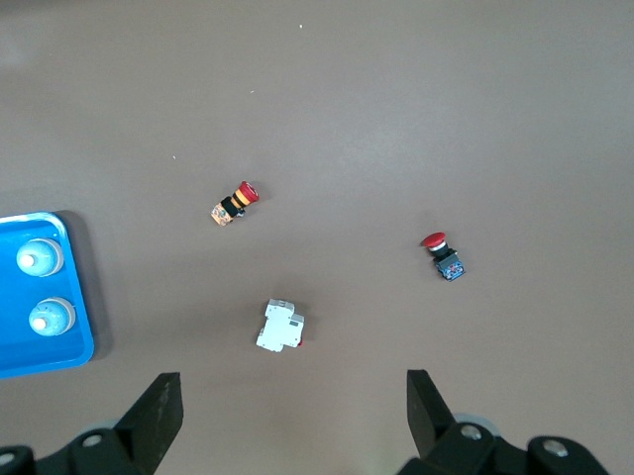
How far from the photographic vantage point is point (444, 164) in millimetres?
636

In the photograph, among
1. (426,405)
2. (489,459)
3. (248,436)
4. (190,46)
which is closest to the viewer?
(489,459)

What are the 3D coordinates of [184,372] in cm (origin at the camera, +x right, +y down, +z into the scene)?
(-23.9, 23.8, 67.8)

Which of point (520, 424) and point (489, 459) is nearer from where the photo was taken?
point (489, 459)

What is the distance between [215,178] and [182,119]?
108 mm

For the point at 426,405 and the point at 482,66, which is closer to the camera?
the point at 426,405

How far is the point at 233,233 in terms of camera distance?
647 mm

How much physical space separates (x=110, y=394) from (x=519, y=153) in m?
0.826

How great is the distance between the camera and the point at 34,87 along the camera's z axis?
2.009ft

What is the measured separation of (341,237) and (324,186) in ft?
0.293

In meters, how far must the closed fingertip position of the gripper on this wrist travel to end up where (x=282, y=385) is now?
0.561

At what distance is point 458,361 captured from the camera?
682 millimetres

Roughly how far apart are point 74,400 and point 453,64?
0.873 metres

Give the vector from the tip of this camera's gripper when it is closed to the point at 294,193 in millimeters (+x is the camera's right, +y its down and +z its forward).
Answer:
(-30, -136, 476)

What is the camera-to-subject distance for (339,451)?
70.2 centimetres

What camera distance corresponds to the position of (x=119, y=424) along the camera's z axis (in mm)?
113

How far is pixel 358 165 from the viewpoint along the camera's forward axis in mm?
635

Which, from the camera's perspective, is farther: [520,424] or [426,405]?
[520,424]

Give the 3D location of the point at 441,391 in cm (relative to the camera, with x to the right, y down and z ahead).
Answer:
(22.1, 27.6, 68.9)

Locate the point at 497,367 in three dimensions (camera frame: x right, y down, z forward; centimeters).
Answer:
(32.1, 23.1, 68.4)

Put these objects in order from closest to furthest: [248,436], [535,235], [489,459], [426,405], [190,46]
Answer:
1. [489,459]
2. [426,405]
3. [190,46]
4. [535,235]
5. [248,436]

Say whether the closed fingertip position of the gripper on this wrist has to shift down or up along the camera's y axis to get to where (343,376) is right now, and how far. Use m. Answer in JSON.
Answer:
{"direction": "down", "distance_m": 0.186}

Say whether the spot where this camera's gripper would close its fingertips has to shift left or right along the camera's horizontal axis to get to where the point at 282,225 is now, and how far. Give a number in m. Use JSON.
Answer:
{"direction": "left", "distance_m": 0.050}

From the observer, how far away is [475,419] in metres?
0.696

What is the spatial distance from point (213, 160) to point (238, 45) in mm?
188

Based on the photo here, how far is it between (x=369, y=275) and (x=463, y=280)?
162 millimetres

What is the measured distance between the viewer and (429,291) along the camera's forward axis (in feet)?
2.180
